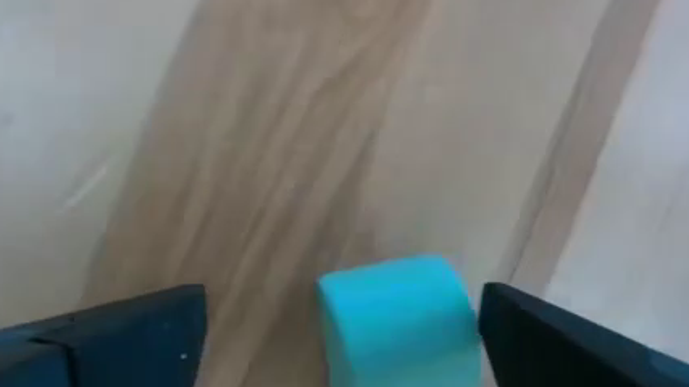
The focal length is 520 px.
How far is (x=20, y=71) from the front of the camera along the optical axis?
96 mm

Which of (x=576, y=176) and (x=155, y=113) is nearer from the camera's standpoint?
(x=155, y=113)

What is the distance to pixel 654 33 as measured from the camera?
0.498 feet

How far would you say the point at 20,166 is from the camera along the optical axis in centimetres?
9.7

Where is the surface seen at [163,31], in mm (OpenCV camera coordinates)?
(-37, -33, 106)

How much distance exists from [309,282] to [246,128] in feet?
0.123

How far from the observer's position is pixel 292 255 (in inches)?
4.61

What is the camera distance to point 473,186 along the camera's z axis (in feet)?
0.437

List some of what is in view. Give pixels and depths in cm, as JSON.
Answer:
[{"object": "cyan block", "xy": [399, 337], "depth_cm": 10.8}]

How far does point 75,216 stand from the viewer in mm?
101

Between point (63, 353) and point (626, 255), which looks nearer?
point (63, 353)

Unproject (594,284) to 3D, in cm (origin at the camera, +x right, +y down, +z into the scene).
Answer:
(6.7, 2.5, 14.8)

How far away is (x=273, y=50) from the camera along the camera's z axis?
0.375 feet

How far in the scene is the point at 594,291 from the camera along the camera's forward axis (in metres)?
0.148

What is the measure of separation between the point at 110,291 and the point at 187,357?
0.078 feet

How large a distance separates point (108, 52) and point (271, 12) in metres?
0.035

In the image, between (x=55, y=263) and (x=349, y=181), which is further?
(x=349, y=181)

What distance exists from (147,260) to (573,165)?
0.361 ft
